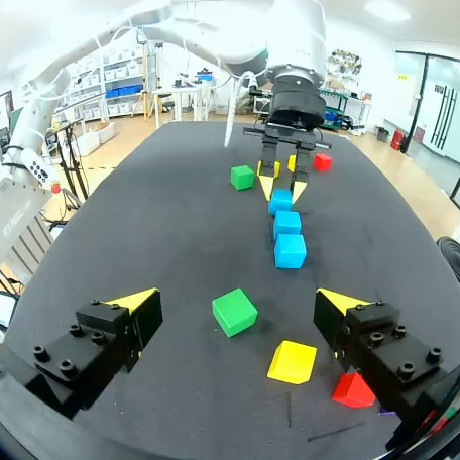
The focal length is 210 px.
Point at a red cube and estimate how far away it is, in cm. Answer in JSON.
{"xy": [350, 385], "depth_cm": 11.5}
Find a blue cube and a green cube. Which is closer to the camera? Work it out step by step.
Blue cube: at (290, 245), depth ≈ 23.6 cm
Green cube: at (233, 310), depth ≈ 17.0 cm
Depths: 17.0 < 23.6
Answer: green cube
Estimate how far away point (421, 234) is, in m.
0.31
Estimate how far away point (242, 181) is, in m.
0.36
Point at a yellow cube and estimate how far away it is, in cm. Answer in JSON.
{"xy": [292, 366], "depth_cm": 13.1}
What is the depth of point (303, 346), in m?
0.14
